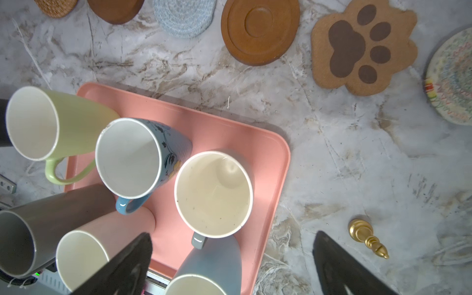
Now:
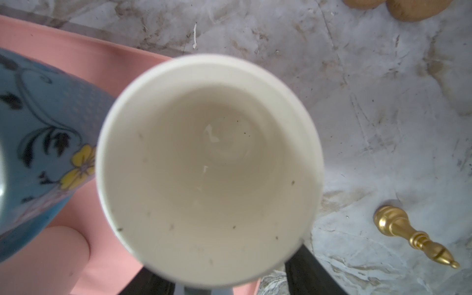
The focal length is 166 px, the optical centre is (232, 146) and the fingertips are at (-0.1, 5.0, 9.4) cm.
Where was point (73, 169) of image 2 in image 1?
[173, 171]
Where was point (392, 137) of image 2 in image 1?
[357, 168]
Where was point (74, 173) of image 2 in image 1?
[172, 172]
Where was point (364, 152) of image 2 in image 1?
[337, 177]
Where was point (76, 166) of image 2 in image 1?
[174, 169]
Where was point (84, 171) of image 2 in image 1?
[175, 172]
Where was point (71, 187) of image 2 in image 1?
[170, 179]
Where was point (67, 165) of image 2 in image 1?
[172, 168]
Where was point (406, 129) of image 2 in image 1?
[368, 164]
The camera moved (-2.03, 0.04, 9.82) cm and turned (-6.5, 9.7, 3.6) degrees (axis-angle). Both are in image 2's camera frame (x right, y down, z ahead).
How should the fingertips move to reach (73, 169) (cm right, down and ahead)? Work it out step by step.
Same point in image 1: (173, 171)
Lens distortion: small
Without the rotation = (173, 171) rotated by (6.5, -9.7, -3.6) degrees = (141, 158)
Shift in x = 141 − 73 = 68 px
Pixels from centre = 141 − 232 = -91 px
Depth = (focal length × move right − pixels from centre × move ahead) ÷ shift = (166 × (-2.03) − (-91) × 9.82) ÷ 68 = (-336.98 − (-893.62)) ÷ 68 = 556.64 ÷ 68 = 8.2 cm
Right of the camera = (x − centre x) × depth ÷ focal length = (73 − 232) × 8.2 ÷ 166 = -7.9 cm
Down from the camera = (y − centre y) × depth ÷ focal length = (169 − 146) × 8.2 ÷ 166 = 1.1 cm
Offset = (right, down, depth) − fingertips = (-7.9, 1.1, 8.2) − (-0.1, 5.0, 9.4) = (-7.8, -3.9, -1.2) cm
Between the fingers? no
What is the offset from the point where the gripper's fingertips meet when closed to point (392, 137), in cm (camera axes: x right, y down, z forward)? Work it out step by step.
Same point in image 1: (357, 168)
Lens distortion: small
Without the rotation = (357, 168) rotated by (6.5, -9.7, -3.6) degrees = (317, 142)
Shift in x = 317 − 392 = -75 px
Pixels from centre = 317 − 232 = 85 px
Depth = (focal length × move right − pixels from centre × move ahead) ÷ shift = (166 × (-2.03) − 85 × 9.82) ÷ (-75) = (-336.98 − 834.7) ÷ (-75) = -1171.68 ÷ (-75) = 15.6 cm
Right of the camera = (x − centre x) × depth ÷ focal length = (392 − 232) × 15.6 ÷ 166 = 15.0 cm
Down from the camera = (y − centre y) × depth ÷ focal length = (137 − 146) × 15.6 ÷ 166 = -0.8 cm
Offset = (right, down, depth) − fingertips = (15.0, -0.8, 15.6) − (-0.1, 5.0, 9.4) = (15.1, -5.8, 6.2) cm
Between the fingers? no
